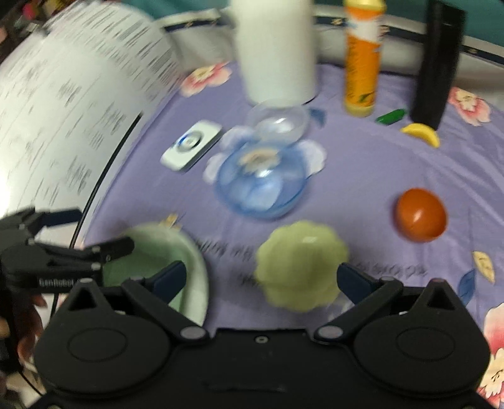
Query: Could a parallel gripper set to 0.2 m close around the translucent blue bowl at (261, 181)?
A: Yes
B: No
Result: A: Yes
